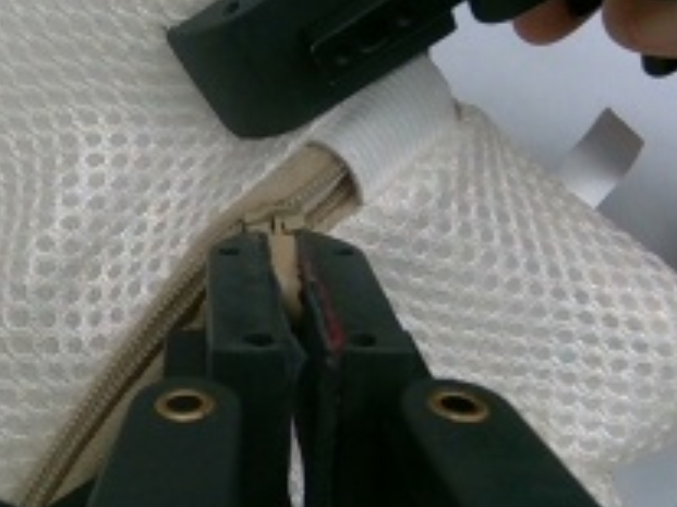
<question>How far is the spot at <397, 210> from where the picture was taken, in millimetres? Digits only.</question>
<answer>148</answer>
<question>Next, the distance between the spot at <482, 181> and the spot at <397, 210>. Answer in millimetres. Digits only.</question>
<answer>23</answer>
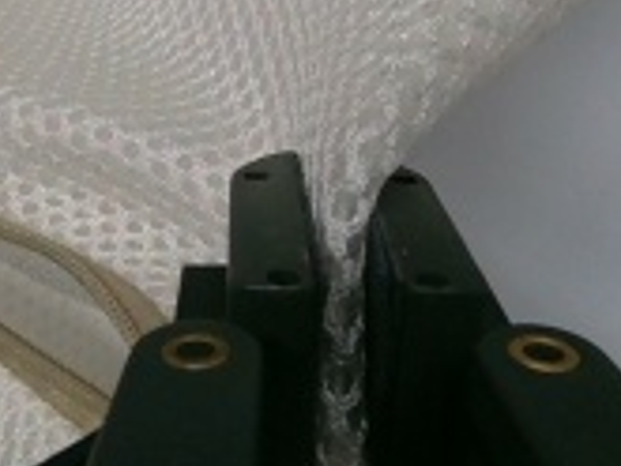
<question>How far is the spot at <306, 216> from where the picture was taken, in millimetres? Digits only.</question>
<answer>93</answer>
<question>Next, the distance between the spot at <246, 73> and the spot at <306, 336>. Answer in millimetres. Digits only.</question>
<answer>72</answer>
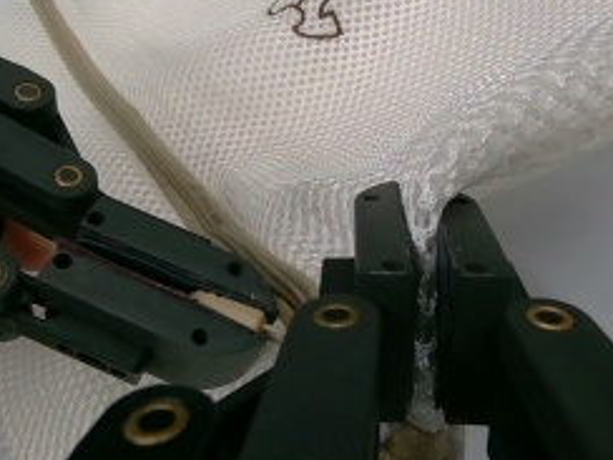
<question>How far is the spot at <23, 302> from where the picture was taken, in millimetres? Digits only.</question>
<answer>119</answer>
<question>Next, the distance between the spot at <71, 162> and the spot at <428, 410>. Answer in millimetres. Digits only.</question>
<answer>92</answer>
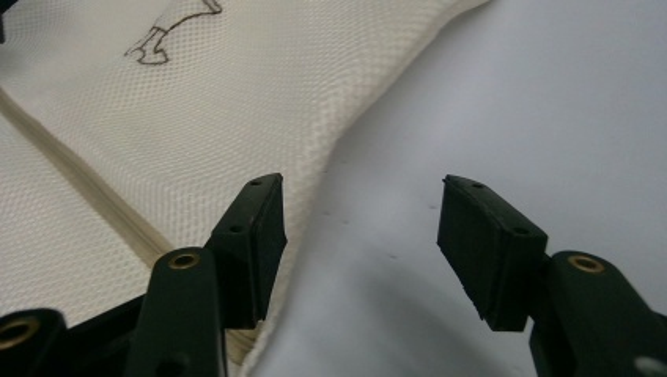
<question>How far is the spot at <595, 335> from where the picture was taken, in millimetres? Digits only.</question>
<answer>53</answer>
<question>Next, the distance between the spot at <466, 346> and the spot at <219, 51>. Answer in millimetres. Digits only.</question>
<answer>219</answer>
